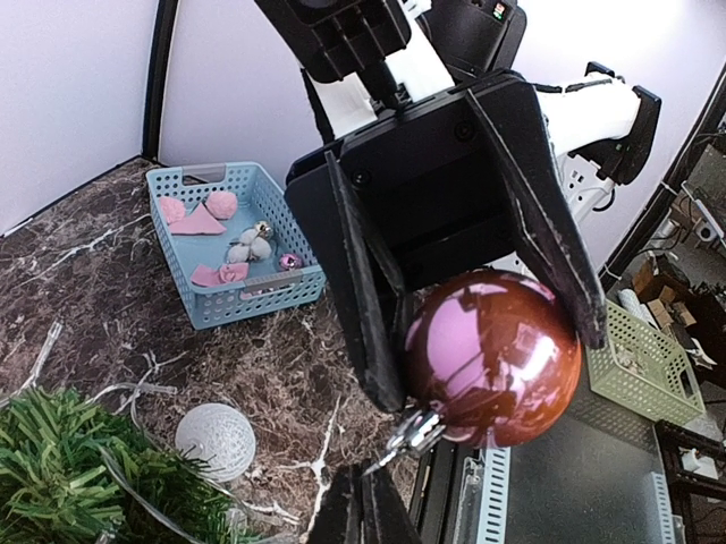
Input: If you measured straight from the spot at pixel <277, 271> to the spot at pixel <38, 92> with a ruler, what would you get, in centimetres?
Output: I get 50.8 centimetres.
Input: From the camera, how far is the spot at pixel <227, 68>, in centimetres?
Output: That's 66.2 centimetres.
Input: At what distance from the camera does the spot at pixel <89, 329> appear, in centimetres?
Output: I'd say 40.8 centimetres.
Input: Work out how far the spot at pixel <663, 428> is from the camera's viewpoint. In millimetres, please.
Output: I'd say 552 millimetres.
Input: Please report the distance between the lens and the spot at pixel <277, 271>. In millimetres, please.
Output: Its depth is about 588 millimetres.
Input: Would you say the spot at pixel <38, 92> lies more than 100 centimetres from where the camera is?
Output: Nope
